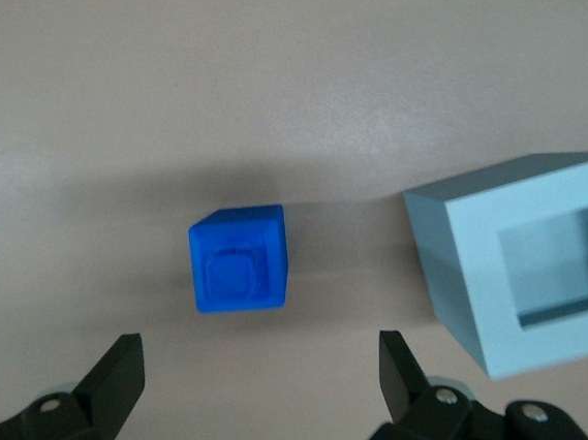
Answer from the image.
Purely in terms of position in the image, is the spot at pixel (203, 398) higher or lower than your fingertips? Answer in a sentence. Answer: In the image, the spot at pixel (203, 398) appears lower than the fingertips.
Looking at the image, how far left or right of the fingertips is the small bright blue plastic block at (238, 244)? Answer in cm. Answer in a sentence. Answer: The side offset from the fingertips to the small bright blue plastic block at (238, 244) works out to 1.6 centimetres to the left.
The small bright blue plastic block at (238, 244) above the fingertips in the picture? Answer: Yes.
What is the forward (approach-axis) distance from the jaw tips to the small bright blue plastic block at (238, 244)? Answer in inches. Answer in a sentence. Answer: The small bright blue plastic block at (238, 244) lies ahead of the gripper tips, along the gripper axis, by 1.7 inches.
